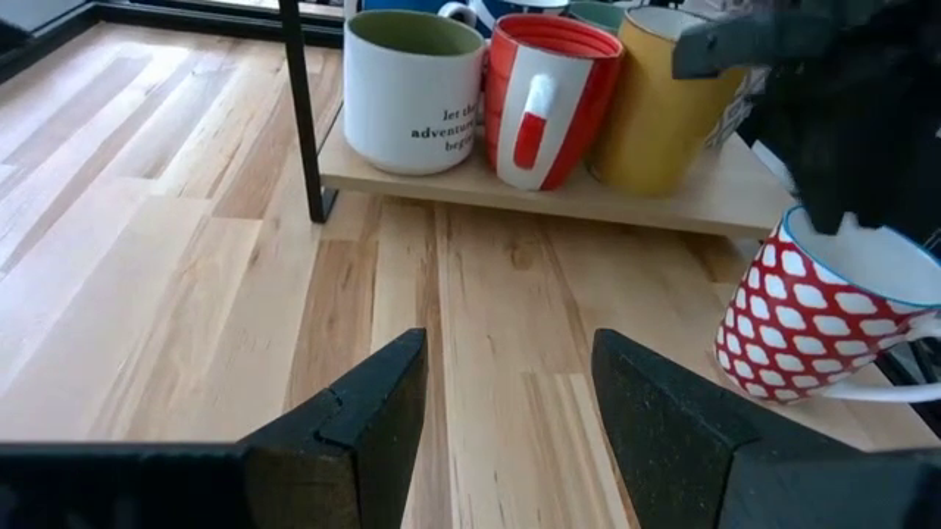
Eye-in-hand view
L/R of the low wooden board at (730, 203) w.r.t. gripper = right
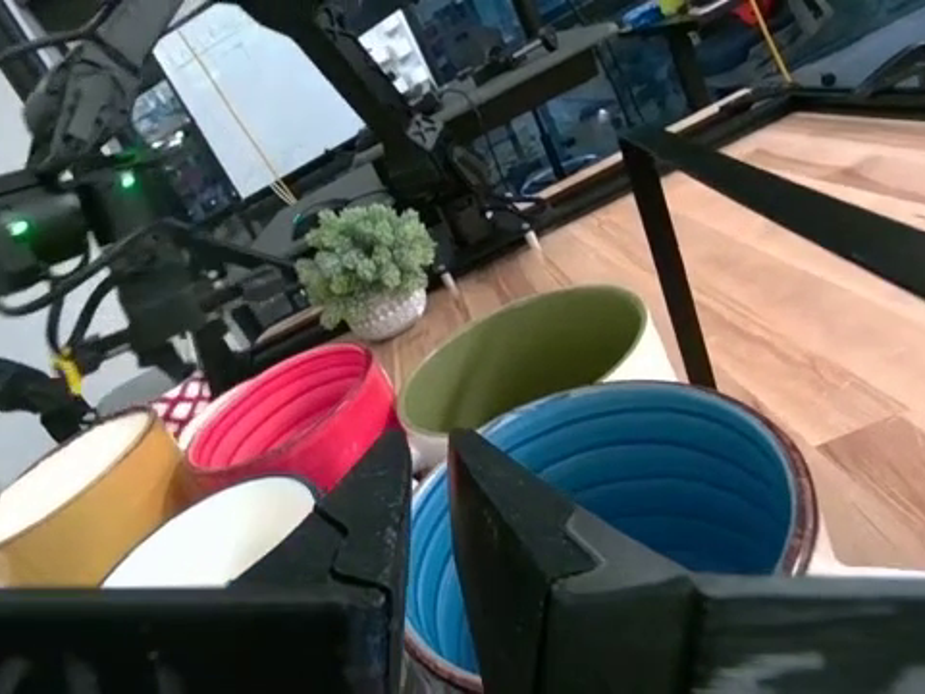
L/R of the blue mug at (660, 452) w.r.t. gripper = right
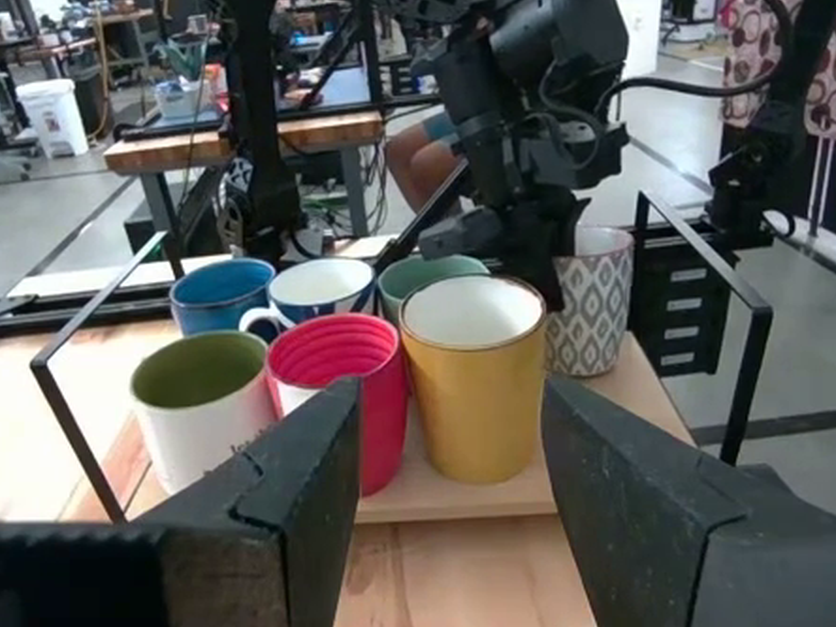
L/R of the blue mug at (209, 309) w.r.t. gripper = left
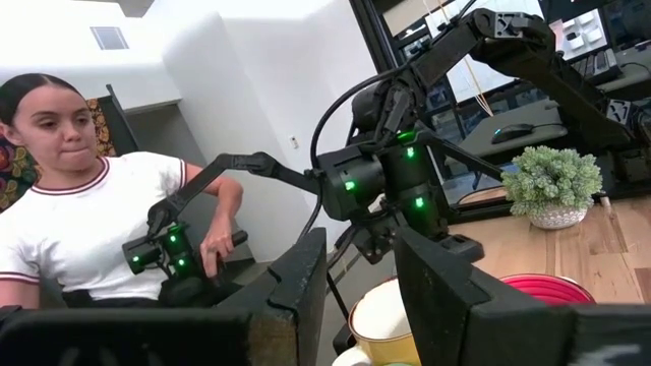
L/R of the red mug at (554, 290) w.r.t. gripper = right
